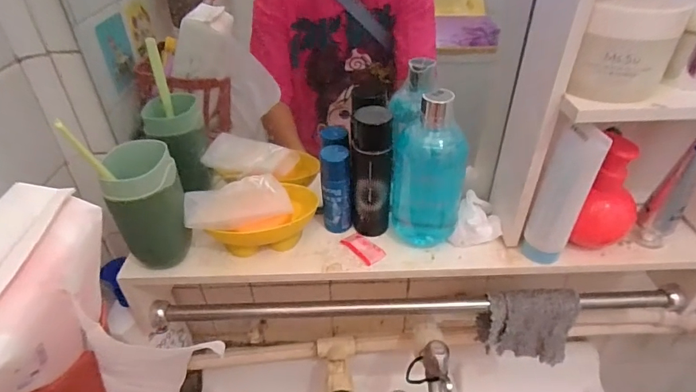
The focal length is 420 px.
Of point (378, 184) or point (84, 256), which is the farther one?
point (378, 184)

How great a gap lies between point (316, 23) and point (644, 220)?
2.362ft

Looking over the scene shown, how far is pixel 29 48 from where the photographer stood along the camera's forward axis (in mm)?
379

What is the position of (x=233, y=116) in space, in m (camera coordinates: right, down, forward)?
(-0.182, -0.127, 0.662)

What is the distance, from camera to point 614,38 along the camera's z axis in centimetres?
30.5

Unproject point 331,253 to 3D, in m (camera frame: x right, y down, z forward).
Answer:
(-0.017, 0.061, 0.445)

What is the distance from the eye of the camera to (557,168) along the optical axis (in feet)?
1.25

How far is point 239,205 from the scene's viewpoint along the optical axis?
421mm

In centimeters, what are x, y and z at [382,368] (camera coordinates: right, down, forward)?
(5.4, 27.3, 67.2)

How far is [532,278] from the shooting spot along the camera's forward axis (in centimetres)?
59.7

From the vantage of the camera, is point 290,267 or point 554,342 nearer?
point 290,267

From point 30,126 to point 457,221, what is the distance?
425 millimetres

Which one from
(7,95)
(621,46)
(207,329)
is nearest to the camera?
(621,46)

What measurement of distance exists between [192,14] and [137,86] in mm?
132

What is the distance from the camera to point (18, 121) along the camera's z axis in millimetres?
373

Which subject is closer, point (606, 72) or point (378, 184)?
point (606, 72)

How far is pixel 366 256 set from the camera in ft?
1.43

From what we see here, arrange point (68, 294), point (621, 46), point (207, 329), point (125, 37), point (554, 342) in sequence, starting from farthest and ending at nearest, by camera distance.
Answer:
1. point (207, 329)
2. point (125, 37)
3. point (554, 342)
4. point (621, 46)
5. point (68, 294)

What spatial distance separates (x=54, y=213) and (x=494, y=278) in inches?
20.67

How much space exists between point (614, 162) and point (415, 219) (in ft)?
0.62

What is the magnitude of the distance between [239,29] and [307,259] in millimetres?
1106

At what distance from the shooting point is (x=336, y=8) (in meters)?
0.90

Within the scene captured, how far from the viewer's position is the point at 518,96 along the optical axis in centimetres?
40.3
